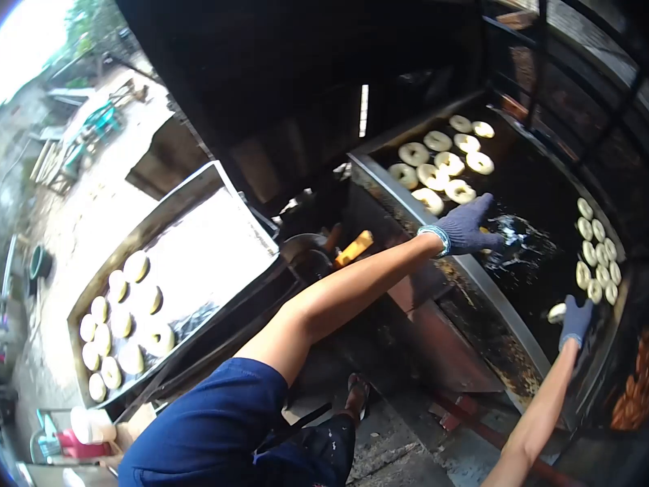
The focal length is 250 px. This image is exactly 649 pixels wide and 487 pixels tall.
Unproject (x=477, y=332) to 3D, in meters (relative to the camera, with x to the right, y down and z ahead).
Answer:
(0.449, 0.258, 0.598)

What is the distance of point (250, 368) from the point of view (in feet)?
0.655

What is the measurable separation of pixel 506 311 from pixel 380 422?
98.7 cm

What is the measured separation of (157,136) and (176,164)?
0.137 m

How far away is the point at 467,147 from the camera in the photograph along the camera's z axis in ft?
2.342

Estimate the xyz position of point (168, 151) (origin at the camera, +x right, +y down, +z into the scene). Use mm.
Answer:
(-502, -301, 650)

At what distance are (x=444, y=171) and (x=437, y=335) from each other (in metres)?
0.569

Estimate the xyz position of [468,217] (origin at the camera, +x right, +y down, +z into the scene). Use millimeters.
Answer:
(225, -42, 342)

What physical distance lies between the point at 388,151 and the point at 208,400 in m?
0.747

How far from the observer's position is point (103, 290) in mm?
534

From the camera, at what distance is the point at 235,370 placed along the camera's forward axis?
194mm

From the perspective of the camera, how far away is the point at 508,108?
2.356 feet

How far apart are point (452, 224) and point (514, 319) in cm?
33.5

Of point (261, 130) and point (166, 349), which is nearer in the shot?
point (166, 349)

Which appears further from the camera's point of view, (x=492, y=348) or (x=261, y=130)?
(x=261, y=130)

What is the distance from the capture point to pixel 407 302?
871 mm

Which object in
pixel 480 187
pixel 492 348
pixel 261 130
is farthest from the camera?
pixel 261 130

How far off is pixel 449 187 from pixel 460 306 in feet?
1.137

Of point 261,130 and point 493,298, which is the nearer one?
point 493,298

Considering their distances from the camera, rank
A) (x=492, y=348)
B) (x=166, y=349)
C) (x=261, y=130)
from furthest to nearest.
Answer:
(x=261, y=130)
(x=492, y=348)
(x=166, y=349)

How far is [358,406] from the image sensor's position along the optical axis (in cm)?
102.3

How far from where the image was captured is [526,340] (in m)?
0.408

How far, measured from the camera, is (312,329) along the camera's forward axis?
281mm
